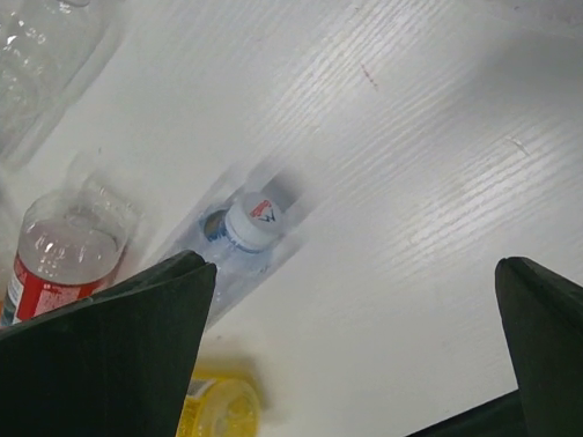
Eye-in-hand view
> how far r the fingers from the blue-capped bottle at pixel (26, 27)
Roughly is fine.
26 cm, roughly.
